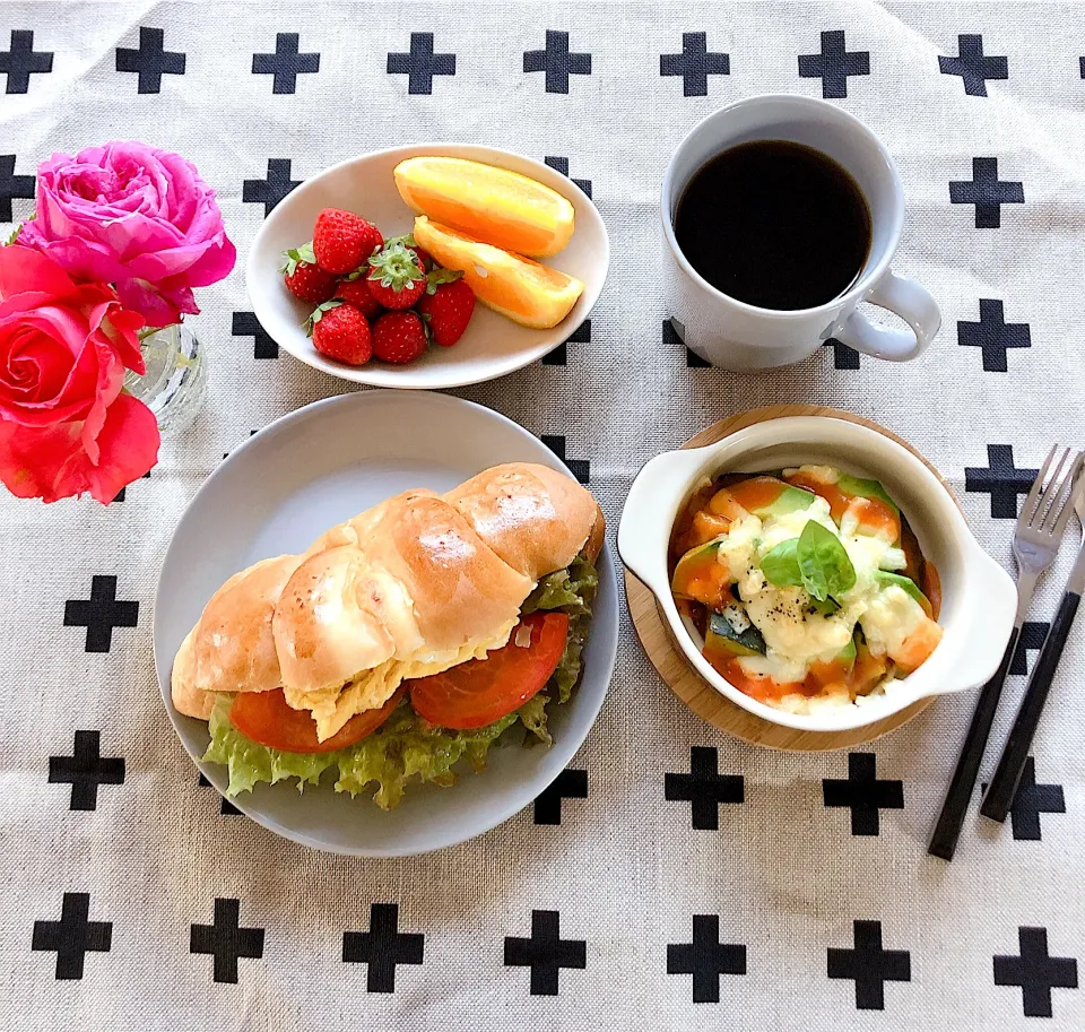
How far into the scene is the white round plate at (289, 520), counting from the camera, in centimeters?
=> 61.4
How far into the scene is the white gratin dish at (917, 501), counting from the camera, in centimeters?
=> 56.7
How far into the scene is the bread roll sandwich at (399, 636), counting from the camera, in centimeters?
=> 54.1
